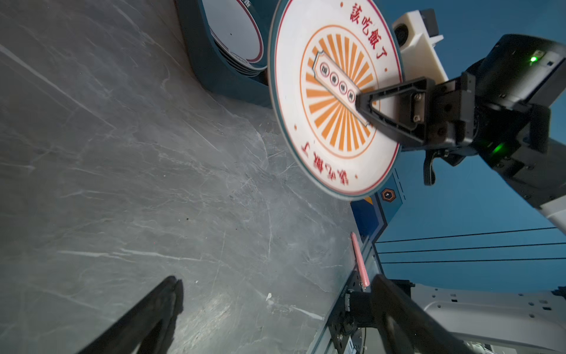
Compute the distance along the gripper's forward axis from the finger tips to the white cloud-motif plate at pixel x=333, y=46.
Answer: 14.1 cm
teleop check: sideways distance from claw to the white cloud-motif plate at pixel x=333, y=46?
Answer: right: 5.3 cm
